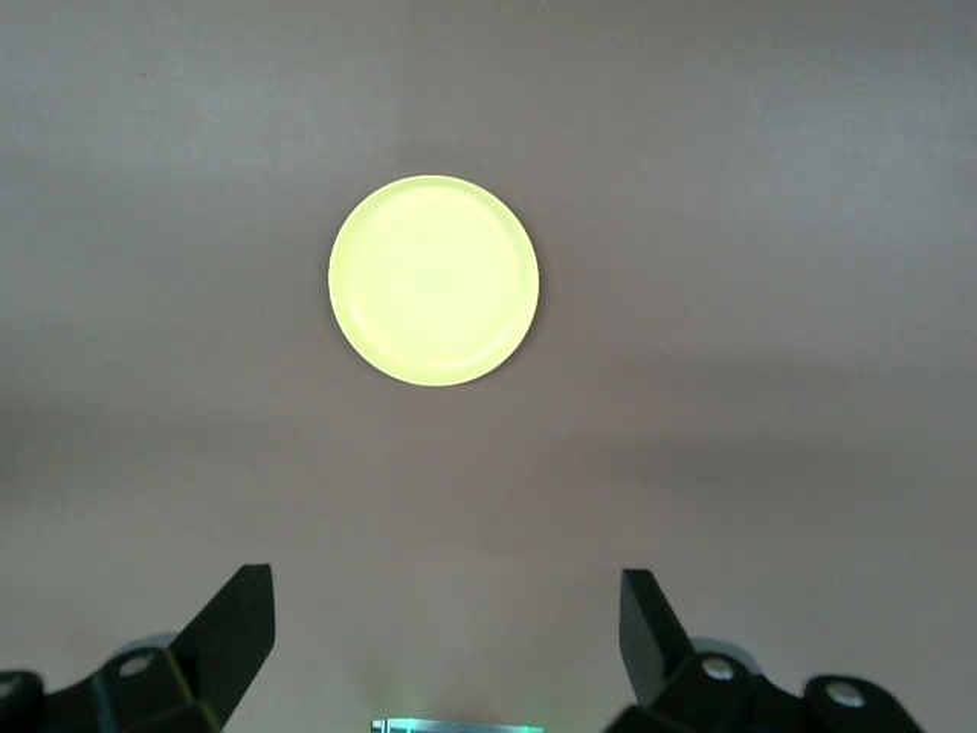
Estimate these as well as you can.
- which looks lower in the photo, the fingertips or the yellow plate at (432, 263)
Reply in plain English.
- The fingertips are lower in the photo.
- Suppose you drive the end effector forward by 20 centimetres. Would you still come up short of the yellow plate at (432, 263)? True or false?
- True.
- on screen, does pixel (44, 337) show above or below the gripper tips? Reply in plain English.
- In the image, pixel (44, 337) is above the gripper tips.
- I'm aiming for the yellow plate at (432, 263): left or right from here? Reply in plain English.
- Relative to the gripper, the yellow plate at (432, 263) is on the left.
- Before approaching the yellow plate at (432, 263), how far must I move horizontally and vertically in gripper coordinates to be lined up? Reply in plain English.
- Aligning the claw with the yellow plate at (432, 263) in the gripper frame takes 3.8 centimetres to the left and 11.1 centimetres up.
